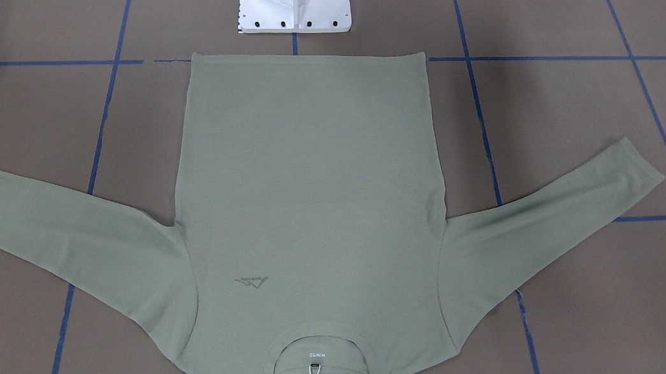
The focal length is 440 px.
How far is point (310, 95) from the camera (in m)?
0.957
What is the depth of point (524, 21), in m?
1.076
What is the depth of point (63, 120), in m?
0.914
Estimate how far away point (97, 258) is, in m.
0.789
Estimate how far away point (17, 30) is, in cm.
100.1
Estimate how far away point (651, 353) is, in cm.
76.6
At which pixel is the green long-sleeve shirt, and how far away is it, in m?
(309, 253), 0.814 m
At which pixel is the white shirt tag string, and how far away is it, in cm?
(318, 369), 72.6 cm
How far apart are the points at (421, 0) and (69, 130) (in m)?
0.854
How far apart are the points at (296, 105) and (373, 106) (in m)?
0.165
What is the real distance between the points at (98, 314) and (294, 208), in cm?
38.3
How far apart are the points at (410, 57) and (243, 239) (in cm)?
55.2
